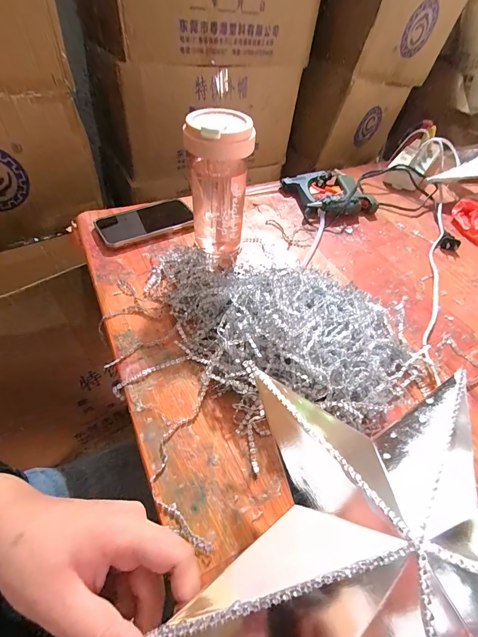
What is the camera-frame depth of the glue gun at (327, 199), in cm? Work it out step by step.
Edges: (280, 180), (378, 206)
Physical size across the view ≈ 19.2 cm
Apparent size = √((378 − 280)² + (206 − 180)²) = 101 px
Focal length ≈ 310 px
Distance from the camera = focal length × physical size / apparent size = 310 × 19.2 / 101 = 58.9 cm
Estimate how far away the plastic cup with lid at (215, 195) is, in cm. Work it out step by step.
Edges: (219, 108), (219, 263)
Physical size across the view ≈ 20.5 cm
Apparent size = 263 − 108 = 155 px
Distance from the camera = focal length × physical size / apparent size = 310 × 20.5 / 155 = 41.0 cm
